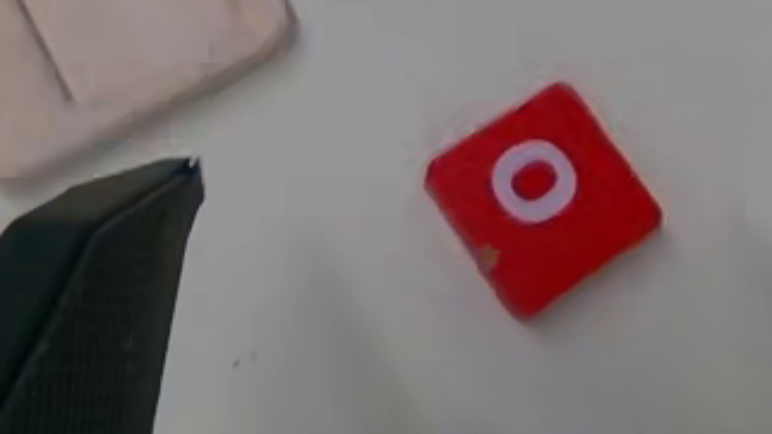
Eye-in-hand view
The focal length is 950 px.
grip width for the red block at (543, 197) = 0.032 m
